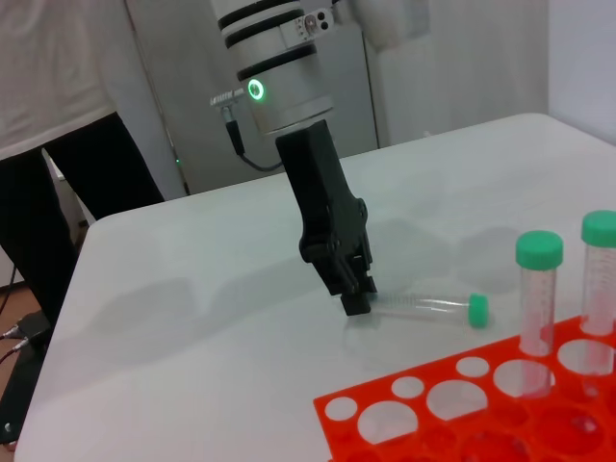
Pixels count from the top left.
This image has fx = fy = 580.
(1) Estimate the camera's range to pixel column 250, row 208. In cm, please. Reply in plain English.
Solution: Its depth is about 68.8 centimeters.
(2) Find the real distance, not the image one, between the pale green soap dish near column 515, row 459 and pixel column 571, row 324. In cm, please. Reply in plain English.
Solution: This image doesn't seem to have a pale green soap dish in it.
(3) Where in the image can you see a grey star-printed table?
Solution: I can't find the grey star-printed table in this picture.
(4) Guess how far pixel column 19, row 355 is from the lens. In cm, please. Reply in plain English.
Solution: I'd estimate 178.3 centimeters.
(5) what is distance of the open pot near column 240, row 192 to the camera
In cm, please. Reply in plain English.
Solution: The camera can't see the open pot from here.
